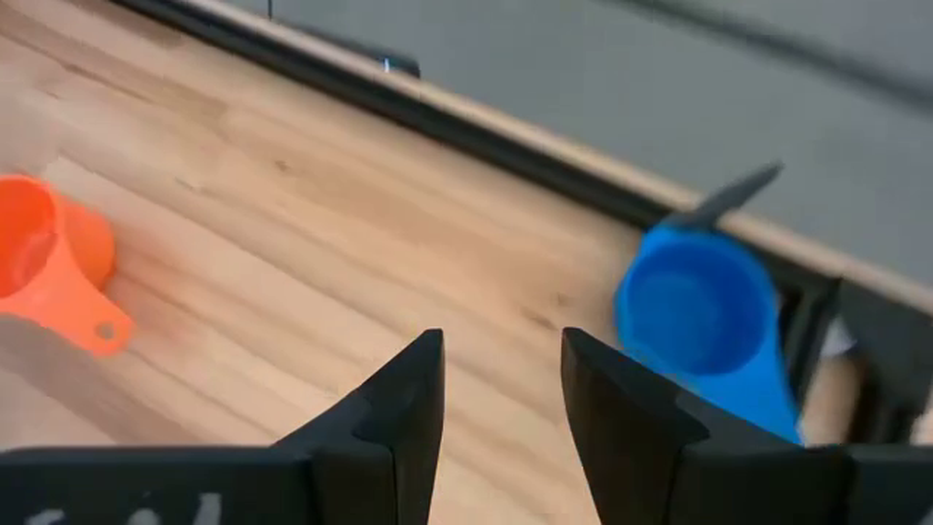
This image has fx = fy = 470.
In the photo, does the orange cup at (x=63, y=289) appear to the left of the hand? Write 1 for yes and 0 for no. 1
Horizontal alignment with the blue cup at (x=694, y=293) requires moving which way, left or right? Right.
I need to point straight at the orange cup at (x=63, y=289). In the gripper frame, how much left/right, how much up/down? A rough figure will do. Left 0.24 metres, down 0.05 metres.
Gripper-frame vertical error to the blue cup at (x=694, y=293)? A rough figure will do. Down 0.06 metres.
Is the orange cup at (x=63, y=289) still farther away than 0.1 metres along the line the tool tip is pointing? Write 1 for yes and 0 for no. 1
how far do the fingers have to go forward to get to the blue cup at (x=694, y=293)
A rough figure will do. Approx. 0.17 metres.
